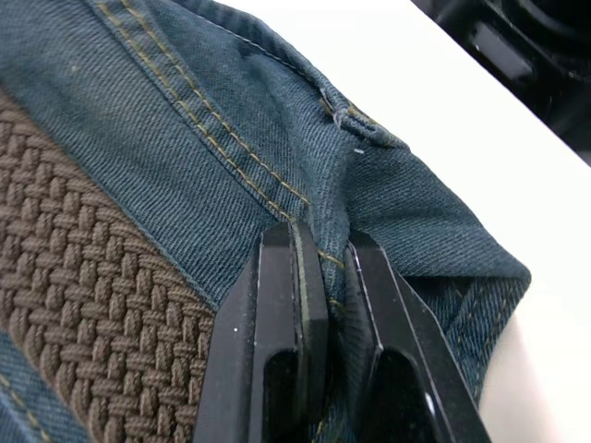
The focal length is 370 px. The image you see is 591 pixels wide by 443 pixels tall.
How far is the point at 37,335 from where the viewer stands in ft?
0.240

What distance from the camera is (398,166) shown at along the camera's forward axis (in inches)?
4.00

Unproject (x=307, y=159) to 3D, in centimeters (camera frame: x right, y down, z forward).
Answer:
(0.3, -1.7, 10.0)

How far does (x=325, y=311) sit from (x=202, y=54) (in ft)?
0.285

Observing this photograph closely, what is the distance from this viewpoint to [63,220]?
0.088 metres

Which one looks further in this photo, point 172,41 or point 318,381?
point 172,41

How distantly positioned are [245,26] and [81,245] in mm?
87

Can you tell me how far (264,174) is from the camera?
10.4 cm

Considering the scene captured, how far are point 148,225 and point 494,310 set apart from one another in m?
0.094

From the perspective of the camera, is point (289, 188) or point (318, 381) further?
point (289, 188)

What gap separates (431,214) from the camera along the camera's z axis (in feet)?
0.337

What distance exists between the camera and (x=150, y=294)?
8.3 cm

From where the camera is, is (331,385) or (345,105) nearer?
(331,385)

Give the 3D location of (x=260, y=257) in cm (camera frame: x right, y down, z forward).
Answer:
(-0.7, 0.7, 7.0)

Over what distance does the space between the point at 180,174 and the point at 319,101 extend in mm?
47

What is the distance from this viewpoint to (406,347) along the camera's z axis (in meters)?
0.057

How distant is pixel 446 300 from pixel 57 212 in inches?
4.01

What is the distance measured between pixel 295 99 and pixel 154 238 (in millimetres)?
59

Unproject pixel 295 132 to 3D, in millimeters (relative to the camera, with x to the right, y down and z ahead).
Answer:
(0, -26, 107)

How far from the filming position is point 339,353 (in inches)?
2.84

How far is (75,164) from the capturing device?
0.098 m
